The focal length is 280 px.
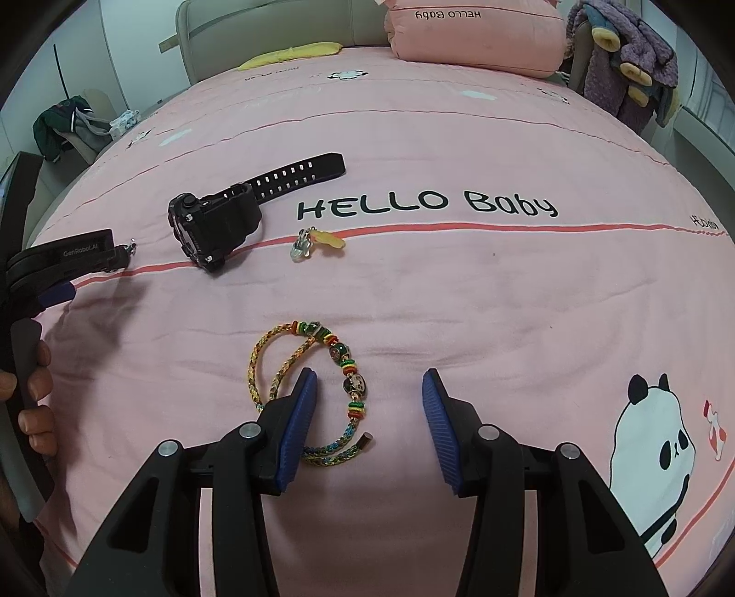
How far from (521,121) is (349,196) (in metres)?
0.34

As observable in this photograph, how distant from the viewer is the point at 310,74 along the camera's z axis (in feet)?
1.74

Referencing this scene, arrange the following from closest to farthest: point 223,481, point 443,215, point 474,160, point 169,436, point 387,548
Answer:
point 223,481
point 387,548
point 169,436
point 443,215
point 474,160

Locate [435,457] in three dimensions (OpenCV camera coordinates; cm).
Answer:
(2.5, 5.5, 9.6)

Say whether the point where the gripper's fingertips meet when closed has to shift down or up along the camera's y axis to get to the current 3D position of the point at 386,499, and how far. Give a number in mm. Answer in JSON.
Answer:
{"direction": "down", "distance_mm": 32}

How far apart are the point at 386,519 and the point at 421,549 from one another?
19mm

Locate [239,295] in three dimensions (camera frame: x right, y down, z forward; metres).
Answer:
(-0.072, -0.010, 0.145)

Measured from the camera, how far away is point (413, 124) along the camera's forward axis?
0.874 feet

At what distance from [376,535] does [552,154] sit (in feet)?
1.24

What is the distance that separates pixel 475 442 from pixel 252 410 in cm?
8.8

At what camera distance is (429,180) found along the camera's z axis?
0.642 ft

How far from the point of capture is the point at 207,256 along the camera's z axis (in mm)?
147

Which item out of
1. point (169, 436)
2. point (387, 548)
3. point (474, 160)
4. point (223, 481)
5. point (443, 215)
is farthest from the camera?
point (474, 160)

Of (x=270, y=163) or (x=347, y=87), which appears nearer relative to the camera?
(x=270, y=163)

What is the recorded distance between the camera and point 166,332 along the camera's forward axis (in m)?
0.13

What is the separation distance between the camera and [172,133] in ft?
1.30

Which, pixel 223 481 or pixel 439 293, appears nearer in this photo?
pixel 223 481

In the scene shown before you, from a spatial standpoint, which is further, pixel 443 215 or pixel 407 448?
pixel 443 215

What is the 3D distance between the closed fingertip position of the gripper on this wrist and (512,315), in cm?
7.9

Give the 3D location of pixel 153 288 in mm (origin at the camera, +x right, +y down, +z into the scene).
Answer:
(-152, -18, 156)

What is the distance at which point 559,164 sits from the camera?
227 mm

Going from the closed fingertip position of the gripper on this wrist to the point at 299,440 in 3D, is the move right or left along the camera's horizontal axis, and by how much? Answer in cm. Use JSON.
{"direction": "left", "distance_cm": 2.4}

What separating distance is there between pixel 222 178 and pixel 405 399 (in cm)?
25.8

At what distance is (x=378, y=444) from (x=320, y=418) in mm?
25

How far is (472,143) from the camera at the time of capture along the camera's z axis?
24.0 cm

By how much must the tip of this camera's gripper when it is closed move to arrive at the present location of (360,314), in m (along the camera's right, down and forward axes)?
(-0.005, -0.036, 0.005)

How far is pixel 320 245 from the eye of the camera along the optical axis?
16.1 centimetres
